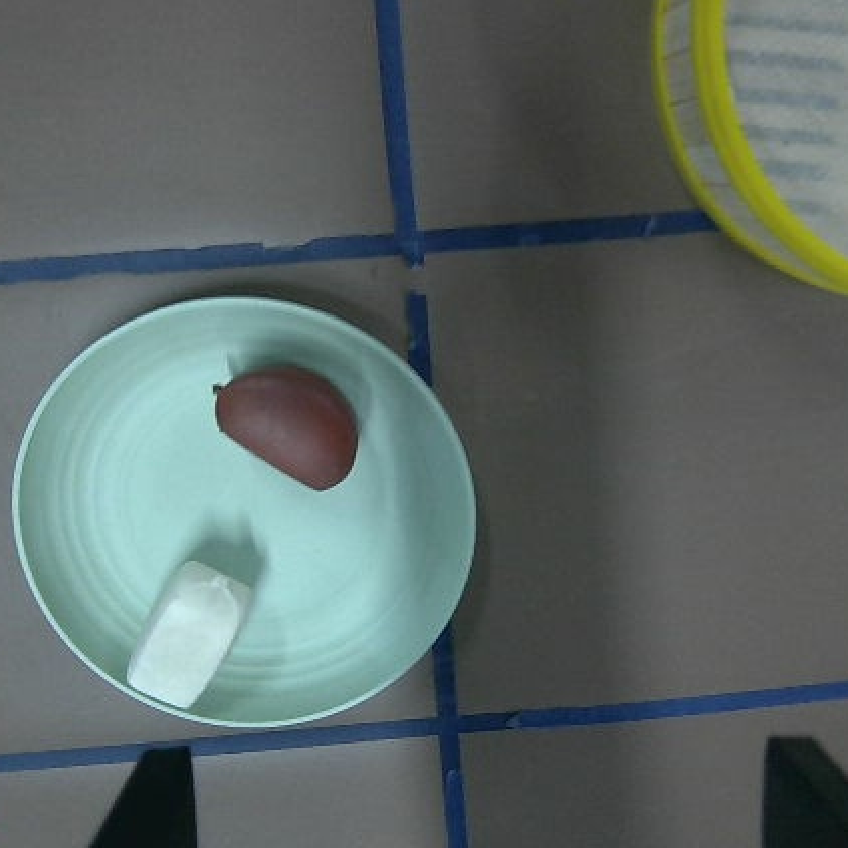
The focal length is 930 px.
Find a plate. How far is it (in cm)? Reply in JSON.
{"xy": [133, 485], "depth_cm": 42.7}
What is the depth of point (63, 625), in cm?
41.7
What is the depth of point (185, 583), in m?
0.403
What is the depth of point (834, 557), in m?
0.451
